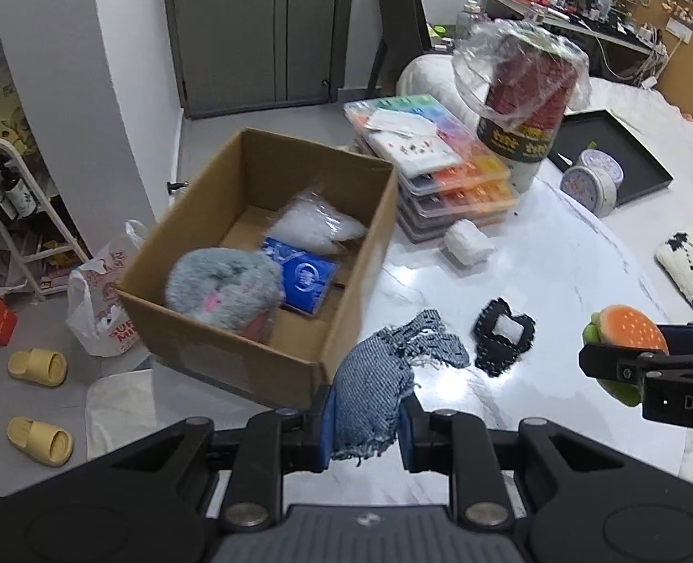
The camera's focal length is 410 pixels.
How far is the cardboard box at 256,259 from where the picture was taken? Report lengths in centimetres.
about 31.1 centimetres

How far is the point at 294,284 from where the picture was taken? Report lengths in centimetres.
about 34.9 centimetres

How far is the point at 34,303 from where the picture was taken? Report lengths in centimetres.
about 112.5 centimetres

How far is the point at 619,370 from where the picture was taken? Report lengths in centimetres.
about 16.4 centimetres

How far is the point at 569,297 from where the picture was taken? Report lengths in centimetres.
about 39.9 centimetres

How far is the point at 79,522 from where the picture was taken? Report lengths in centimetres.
about 4.9 centimetres

